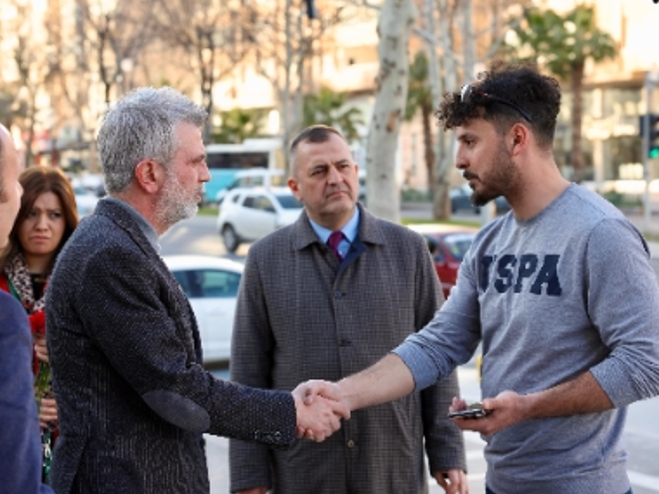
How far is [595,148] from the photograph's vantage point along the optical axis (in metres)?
69.9

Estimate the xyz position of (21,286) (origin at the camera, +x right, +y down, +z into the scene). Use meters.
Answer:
(-1.20, 0.16, 4.84)

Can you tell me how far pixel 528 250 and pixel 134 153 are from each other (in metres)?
1.11

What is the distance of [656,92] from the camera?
6741cm

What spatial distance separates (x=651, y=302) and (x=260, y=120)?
72.5m

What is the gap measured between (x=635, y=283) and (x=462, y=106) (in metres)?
0.73

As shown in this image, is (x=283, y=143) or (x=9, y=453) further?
(x=283, y=143)

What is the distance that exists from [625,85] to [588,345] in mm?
67136

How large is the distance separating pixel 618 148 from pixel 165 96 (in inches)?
2677

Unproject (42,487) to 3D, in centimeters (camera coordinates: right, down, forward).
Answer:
(-56, 47, 242)

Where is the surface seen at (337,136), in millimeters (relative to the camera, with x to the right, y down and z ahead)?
(29, -413, 4575)

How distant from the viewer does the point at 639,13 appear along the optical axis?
6281 centimetres

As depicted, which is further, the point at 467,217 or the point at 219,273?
the point at 467,217

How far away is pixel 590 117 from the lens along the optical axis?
69345mm

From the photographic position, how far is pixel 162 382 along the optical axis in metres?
3.04

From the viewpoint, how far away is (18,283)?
484 cm

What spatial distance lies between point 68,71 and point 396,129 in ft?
169

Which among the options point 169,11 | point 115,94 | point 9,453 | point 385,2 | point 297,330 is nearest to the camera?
point 9,453

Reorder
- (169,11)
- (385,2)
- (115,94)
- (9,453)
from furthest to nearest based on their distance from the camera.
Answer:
(115,94)
(169,11)
(385,2)
(9,453)

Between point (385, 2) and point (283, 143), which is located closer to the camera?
point (385, 2)

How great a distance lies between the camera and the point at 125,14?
47285mm

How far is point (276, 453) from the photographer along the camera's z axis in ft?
14.1

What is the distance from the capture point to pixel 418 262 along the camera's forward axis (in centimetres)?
444
